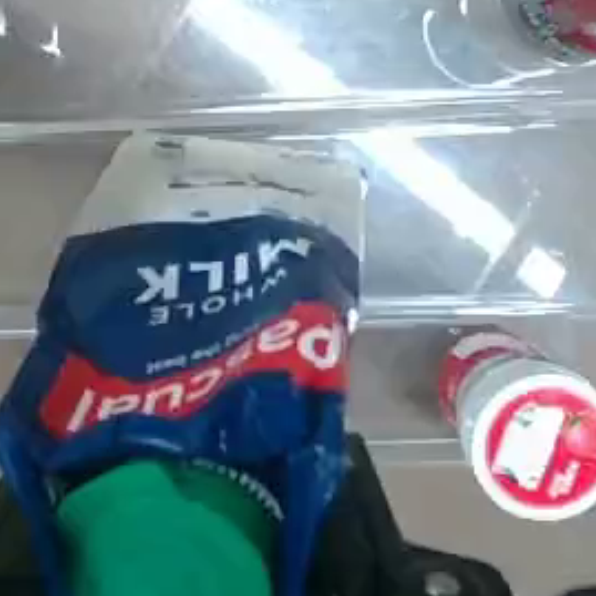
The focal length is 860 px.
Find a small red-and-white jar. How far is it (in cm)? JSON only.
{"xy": [537, 424], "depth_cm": 30.8}
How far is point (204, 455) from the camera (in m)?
0.11
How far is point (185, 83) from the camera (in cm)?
26.1
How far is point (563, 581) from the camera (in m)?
0.43
